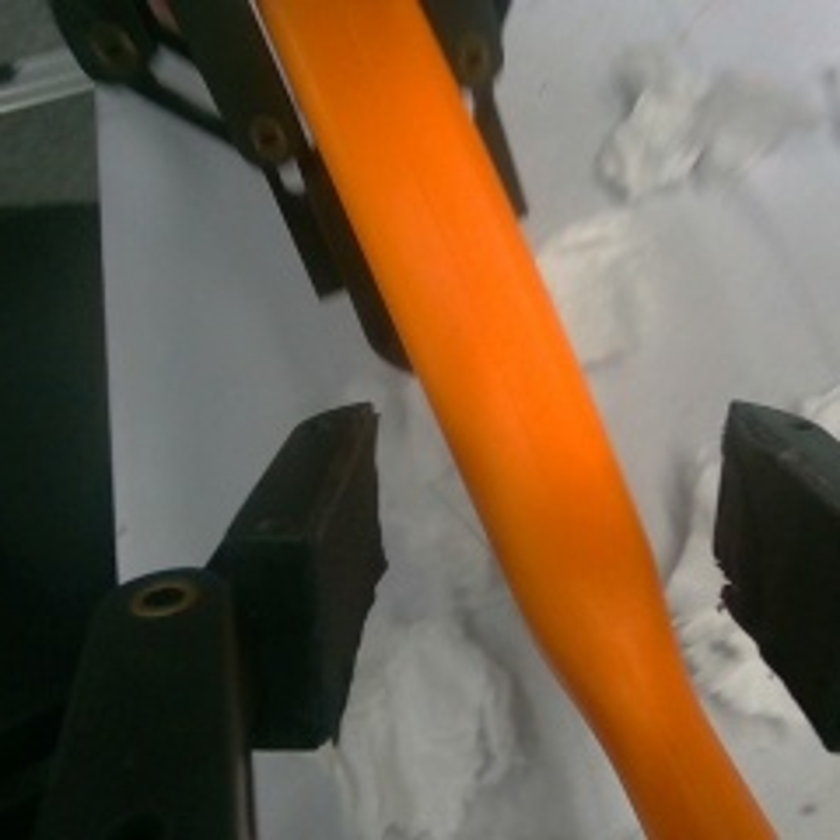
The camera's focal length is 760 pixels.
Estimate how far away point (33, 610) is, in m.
0.249
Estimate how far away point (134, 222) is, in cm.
24.3
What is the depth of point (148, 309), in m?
0.230
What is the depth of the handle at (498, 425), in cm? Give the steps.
True span ≈ 1.7 cm
Edge pixels: (450, 447), (585, 389)
Span in the image = √((585 − 450)² + (447 − 389)²) = 147 px
Depth = focal length × true span / span in the image = 760 × 1.7 / 147 = 8.8 cm
